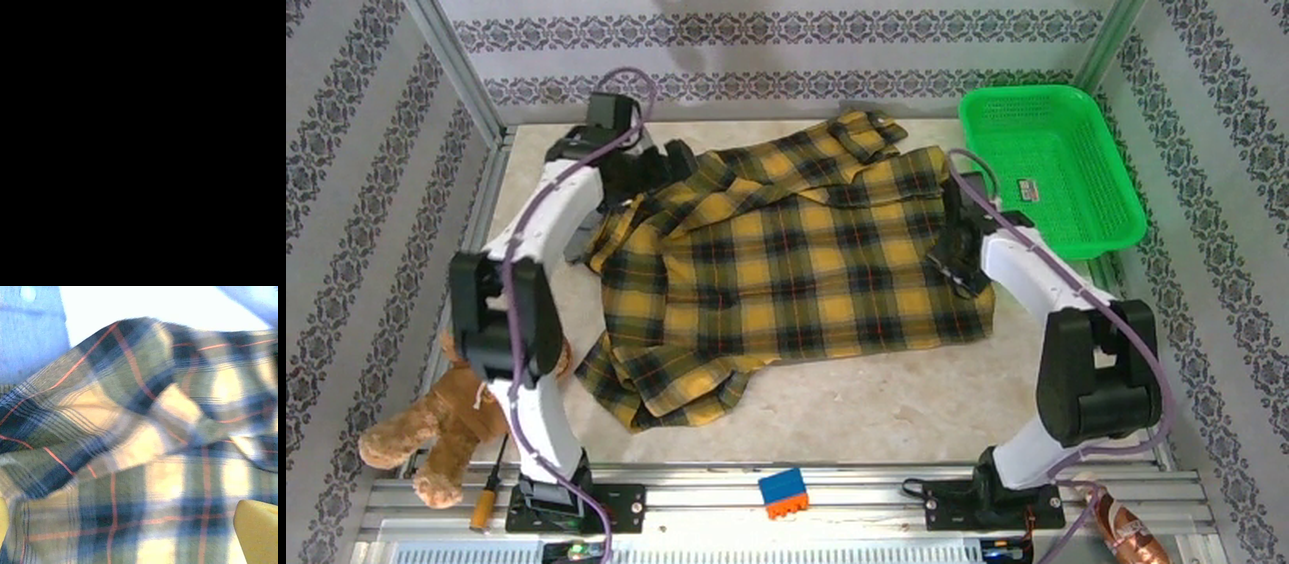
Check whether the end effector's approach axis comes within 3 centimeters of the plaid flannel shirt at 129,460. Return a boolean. False
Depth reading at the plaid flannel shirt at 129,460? 22 centimeters.
